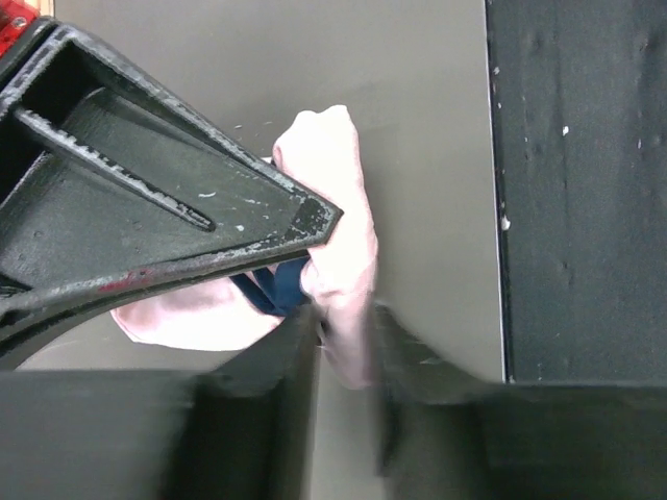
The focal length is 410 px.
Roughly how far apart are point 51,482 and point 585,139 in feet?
0.470

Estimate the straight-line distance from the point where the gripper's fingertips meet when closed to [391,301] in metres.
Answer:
0.021

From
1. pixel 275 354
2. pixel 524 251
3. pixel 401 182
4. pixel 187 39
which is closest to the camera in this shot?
pixel 275 354

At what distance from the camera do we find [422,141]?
151mm

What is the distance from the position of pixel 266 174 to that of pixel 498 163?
78mm

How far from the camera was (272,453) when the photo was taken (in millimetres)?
66

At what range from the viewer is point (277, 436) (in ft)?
0.231

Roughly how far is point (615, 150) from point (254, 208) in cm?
10.6

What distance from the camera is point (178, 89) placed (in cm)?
22.1

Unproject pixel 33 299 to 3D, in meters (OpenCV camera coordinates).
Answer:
(-0.067, 0.011, 0.088)

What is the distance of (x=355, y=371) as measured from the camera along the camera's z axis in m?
0.132

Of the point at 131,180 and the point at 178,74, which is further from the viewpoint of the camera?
the point at 178,74

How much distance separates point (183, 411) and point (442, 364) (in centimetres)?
5.8

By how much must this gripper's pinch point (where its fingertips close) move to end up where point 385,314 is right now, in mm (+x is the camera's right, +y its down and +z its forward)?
(13, -1, -30)

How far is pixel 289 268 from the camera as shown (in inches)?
5.24

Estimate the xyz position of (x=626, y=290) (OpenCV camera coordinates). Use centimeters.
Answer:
(8.3, 1.1, 11.6)

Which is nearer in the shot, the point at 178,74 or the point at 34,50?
the point at 34,50

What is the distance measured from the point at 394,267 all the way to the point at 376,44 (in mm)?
89

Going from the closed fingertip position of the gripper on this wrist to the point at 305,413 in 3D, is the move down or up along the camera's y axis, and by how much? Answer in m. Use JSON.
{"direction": "down", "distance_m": 0.027}

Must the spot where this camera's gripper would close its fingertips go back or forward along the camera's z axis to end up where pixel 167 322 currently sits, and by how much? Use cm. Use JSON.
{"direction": "forward", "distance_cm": 1.9}

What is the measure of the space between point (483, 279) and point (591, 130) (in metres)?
0.056

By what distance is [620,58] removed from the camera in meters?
0.118

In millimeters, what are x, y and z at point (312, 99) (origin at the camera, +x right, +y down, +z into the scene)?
(-12, -66, 177)

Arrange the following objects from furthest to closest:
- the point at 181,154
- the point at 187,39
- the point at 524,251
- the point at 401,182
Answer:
1. the point at 187,39
2. the point at 401,182
3. the point at 524,251
4. the point at 181,154

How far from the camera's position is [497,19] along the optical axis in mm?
137

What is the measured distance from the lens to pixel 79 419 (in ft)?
0.105

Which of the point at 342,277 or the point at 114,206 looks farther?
the point at 342,277
